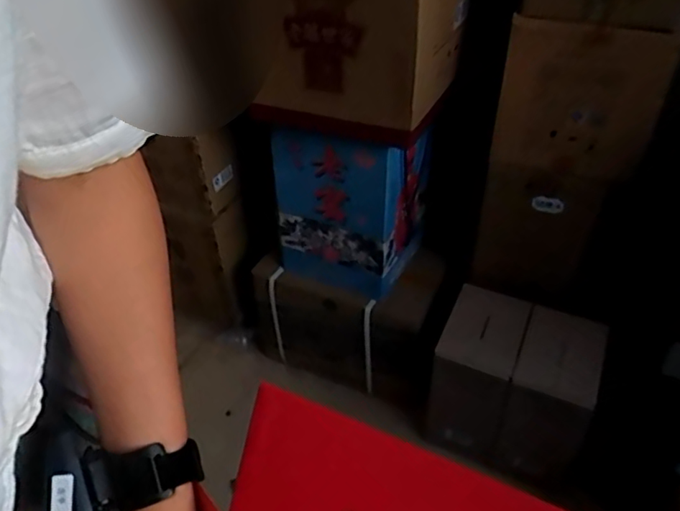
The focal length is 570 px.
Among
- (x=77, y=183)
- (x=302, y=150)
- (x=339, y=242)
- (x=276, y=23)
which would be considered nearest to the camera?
(x=77, y=183)

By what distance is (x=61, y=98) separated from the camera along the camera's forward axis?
0.939ft

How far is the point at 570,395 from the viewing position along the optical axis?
112.7 cm

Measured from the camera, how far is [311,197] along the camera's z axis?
4.012 ft

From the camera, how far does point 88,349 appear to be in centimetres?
35.9

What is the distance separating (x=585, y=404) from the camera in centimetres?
111.7

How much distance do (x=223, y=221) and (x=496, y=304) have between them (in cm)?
69.9

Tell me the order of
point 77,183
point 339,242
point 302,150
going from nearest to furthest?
point 77,183
point 302,150
point 339,242

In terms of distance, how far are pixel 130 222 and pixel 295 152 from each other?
83.2cm

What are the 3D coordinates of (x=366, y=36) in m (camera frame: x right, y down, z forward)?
(0.041, -0.333, 0.865)

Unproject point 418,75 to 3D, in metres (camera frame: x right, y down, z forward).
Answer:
(0.120, -0.273, 0.863)

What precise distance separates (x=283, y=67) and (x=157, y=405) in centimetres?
78.6

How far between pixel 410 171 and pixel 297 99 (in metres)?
0.312

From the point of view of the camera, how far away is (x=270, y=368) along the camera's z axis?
162.6 centimetres

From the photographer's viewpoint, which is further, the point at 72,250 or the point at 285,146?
the point at 285,146

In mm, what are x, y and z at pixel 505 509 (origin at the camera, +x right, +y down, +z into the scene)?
(107, 163, 366)

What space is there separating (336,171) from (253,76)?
246 millimetres

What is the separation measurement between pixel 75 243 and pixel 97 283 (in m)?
0.028

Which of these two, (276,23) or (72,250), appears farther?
(276,23)

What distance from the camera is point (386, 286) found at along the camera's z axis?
1.343 metres

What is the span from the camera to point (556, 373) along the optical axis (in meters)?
1.152

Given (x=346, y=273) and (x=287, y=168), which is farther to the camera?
(x=346, y=273)

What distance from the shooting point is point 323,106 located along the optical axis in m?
1.018
